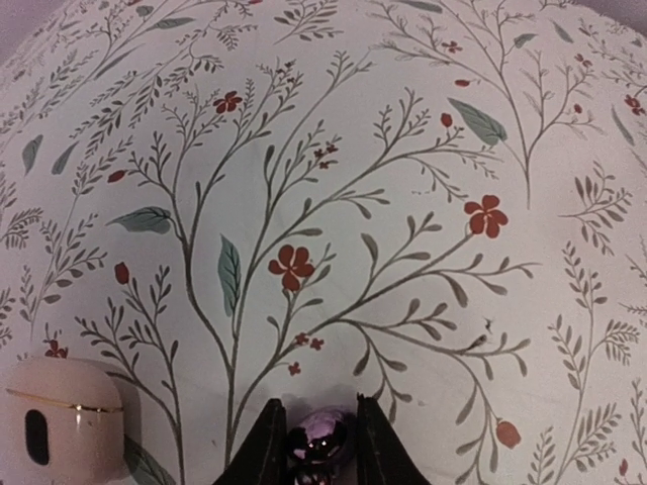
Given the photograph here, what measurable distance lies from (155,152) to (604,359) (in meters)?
0.21

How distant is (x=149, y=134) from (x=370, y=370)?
14.4cm

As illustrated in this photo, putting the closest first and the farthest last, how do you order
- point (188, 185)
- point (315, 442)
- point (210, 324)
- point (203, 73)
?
point (315, 442) < point (210, 324) < point (188, 185) < point (203, 73)

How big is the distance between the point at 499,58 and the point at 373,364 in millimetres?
178

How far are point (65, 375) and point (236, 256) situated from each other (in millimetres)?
74

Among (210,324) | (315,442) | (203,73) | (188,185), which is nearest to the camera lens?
(315,442)

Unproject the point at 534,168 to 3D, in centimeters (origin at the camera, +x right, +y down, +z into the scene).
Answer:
(9.4, -3.1, 13.0)

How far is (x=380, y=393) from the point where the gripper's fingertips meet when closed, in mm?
19

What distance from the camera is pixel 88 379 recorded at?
0.286ft

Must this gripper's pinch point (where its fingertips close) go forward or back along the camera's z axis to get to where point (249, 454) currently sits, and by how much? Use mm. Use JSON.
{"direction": "back", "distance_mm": 30}

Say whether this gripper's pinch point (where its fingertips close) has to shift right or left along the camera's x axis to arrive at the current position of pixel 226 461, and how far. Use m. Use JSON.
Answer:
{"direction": "left", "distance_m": 0.030}

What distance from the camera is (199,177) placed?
5.36 inches

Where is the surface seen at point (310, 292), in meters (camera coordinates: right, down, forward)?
(-0.003, 0.018, 0.114)

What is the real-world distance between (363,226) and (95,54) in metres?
0.24

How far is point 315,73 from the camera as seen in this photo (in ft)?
0.52

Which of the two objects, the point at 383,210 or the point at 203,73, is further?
the point at 203,73

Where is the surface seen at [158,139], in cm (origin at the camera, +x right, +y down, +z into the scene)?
(-7.7, -4.7, 14.8)

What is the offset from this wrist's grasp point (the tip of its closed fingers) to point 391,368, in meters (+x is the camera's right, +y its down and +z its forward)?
(0.022, -0.011, 0.008)

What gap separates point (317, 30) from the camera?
17.6 cm

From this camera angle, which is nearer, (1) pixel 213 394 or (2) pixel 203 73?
(1) pixel 213 394

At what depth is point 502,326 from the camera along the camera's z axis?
104 mm

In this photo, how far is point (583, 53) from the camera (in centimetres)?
16.8

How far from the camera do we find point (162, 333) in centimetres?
11.0

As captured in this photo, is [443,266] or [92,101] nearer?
[443,266]

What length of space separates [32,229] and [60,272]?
38mm

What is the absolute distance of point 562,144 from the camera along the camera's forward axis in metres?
0.14

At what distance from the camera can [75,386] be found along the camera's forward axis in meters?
0.08
